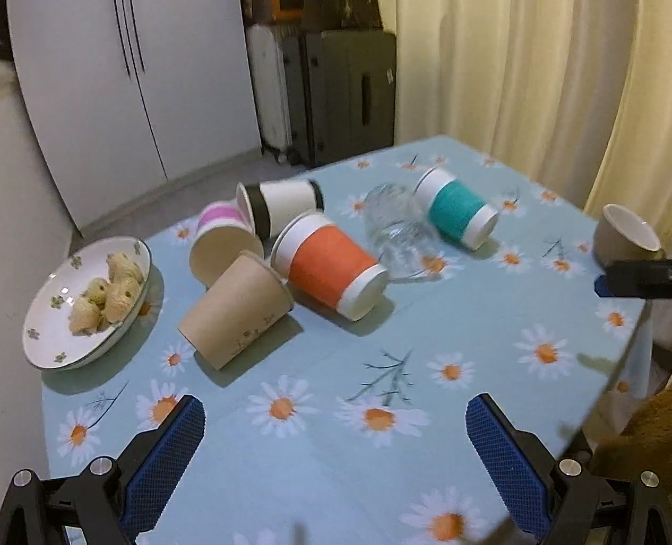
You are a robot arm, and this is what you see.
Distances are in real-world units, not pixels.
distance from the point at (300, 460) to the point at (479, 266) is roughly 277 millimeters
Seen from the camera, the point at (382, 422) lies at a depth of 229 millimeters.
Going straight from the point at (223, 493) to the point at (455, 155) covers 630 millimeters.
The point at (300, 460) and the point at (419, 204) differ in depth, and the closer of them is the point at (300, 460).
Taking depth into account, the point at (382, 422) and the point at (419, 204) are 242 millimeters apart.
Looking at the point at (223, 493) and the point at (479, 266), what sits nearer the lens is the point at (223, 493).
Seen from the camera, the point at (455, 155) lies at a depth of 575 millimeters.
